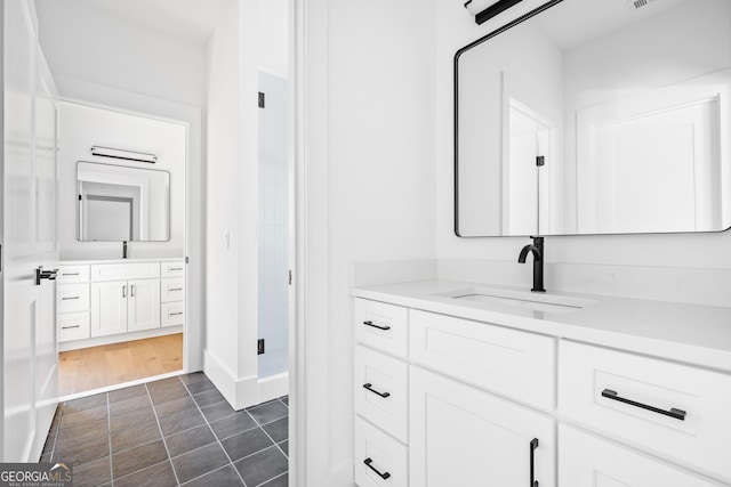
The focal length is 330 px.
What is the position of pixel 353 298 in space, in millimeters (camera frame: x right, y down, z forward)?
(-49, 222, 1344)

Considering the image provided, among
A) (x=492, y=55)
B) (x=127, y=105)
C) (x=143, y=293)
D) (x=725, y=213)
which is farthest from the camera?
(x=143, y=293)

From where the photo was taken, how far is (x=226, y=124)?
2.30 m

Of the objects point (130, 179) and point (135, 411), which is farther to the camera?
point (130, 179)

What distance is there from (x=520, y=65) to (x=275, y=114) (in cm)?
154

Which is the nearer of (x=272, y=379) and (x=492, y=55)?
(x=492, y=55)

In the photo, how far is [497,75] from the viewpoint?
144 centimetres

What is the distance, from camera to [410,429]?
1095 mm

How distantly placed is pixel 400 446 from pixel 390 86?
1.44 m

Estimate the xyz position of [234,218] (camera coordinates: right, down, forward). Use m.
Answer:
(-0.84, -0.16, 2.12)

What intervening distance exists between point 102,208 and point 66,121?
948mm

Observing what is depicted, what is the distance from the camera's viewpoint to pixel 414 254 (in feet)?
5.16

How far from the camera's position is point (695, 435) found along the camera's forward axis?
578 mm

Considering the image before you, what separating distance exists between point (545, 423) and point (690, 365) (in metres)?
0.31

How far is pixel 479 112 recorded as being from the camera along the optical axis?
150cm

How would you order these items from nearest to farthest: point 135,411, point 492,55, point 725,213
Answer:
point 725,213 → point 492,55 → point 135,411

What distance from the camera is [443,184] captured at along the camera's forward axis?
5.43 ft

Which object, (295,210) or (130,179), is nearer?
(295,210)

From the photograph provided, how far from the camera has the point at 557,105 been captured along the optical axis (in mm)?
1240

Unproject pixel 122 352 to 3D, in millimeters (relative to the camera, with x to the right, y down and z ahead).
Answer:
(-2360, 1066, 3227)

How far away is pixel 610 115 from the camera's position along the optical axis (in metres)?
1.11

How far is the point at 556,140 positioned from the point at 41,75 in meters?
2.23

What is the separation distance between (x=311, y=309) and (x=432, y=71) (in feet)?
4.29
